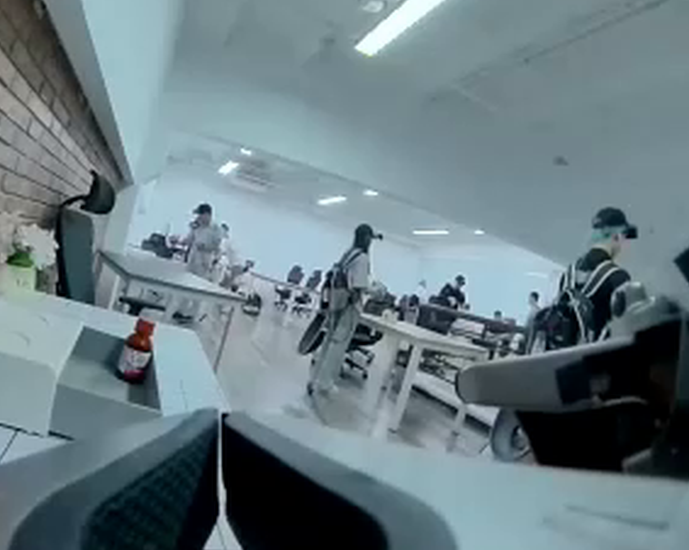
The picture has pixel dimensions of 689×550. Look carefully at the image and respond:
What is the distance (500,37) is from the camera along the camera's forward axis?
257.8 centimetres

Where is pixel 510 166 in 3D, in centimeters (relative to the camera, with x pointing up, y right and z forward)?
(121.0, 199.8, 438.5)

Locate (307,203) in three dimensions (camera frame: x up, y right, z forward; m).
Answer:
(0.833, -0.400, 4.270)

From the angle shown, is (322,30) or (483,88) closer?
(322,30)

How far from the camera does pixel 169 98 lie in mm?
2907

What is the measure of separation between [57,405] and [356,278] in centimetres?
305.5

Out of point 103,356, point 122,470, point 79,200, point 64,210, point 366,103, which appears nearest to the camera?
point 122,470

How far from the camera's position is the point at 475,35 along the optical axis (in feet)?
8.532

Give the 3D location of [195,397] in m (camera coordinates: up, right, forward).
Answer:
(-0.207, -0.228, 0.555)

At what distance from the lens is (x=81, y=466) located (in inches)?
2.50

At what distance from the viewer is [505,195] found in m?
4.459

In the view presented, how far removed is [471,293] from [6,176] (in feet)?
16.638

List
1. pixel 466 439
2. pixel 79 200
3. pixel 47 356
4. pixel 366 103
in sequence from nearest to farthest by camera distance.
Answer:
pixel 47 356, pixel 79 200, pixel 466 439, pixel 366 103

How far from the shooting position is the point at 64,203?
117.8cm

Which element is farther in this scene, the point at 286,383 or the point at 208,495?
the point at 286,383

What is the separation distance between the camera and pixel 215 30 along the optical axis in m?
2.795

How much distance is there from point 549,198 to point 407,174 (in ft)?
6.625

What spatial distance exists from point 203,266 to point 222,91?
6.073ft

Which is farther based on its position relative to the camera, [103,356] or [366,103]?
[366,103]

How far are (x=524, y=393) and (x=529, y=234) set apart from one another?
5.039m

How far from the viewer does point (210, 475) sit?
98 millimetres

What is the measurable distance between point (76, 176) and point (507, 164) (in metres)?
4.456

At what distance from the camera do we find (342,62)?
3229 mm
